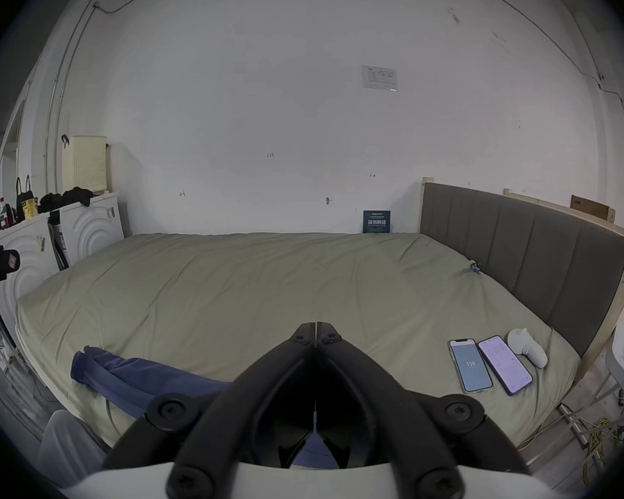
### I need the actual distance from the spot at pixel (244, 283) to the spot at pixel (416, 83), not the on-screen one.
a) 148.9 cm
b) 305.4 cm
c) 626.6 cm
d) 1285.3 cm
a) 148.9 cm

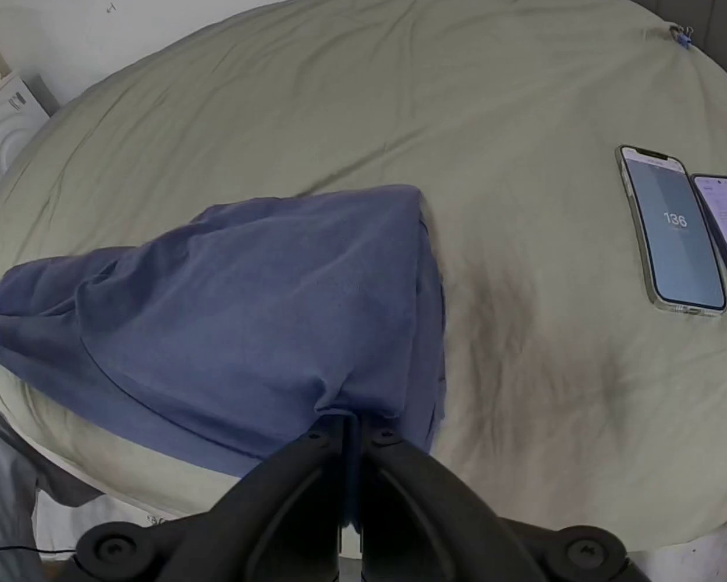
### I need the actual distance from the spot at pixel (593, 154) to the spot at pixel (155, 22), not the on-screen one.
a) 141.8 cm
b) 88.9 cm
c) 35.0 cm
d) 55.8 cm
a) 141.8 cm

